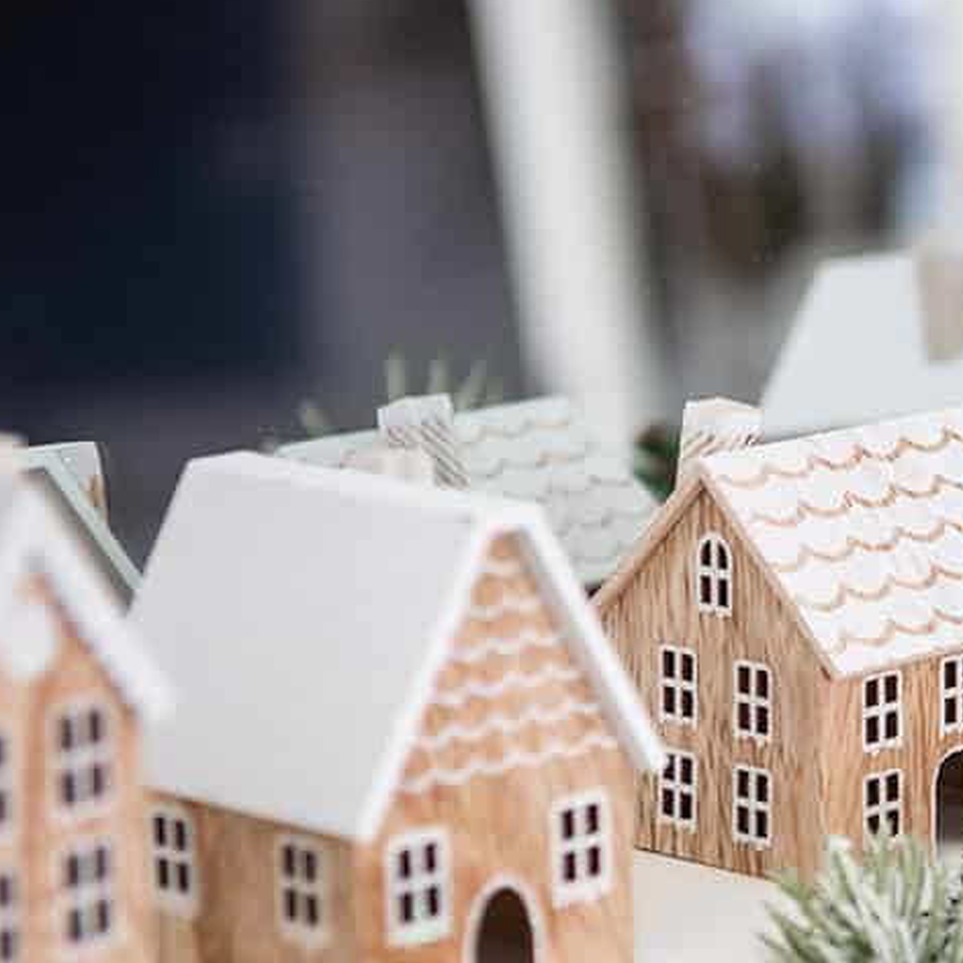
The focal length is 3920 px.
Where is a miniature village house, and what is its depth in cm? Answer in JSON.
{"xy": [383, 751], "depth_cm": 70.6}
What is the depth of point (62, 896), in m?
0.678
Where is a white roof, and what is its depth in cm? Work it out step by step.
Pixel: (328, 634)
Edges: (156, 653), (583, 600)
Size in pixels = sqrt((583 - 156)^2 + (653 - 600)^2) = 430 px
Actual size: about 8.0 cm
Depth = focal length * actual size / size in pixels = 3920 * 8.0 / 430 = 72.9 cm
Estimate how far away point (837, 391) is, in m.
1.043
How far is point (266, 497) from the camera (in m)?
0.743
